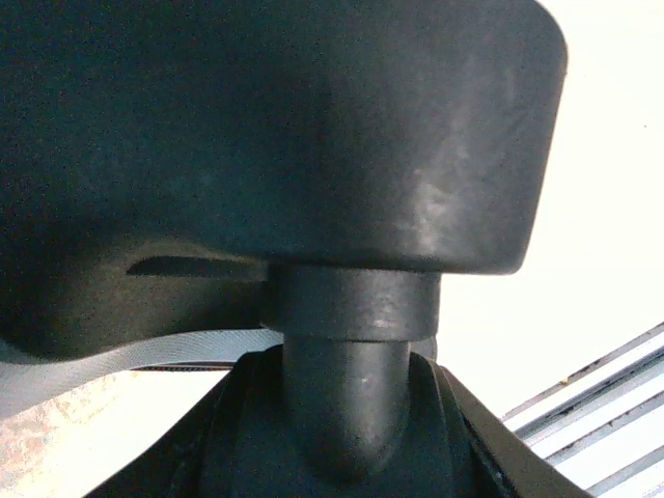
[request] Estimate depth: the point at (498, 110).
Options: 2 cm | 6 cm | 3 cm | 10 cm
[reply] 6 cm
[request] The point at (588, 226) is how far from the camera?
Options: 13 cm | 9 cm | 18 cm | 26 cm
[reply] 26 cm
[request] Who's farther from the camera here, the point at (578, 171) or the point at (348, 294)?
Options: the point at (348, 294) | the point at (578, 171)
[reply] the point at (578, 171)
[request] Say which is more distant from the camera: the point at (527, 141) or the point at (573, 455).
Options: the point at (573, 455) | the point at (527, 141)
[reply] the point at (573, 455)
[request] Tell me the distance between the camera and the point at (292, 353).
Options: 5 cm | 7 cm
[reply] 7 cm
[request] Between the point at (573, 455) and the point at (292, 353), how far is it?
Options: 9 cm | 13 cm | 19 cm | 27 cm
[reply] 27 cm
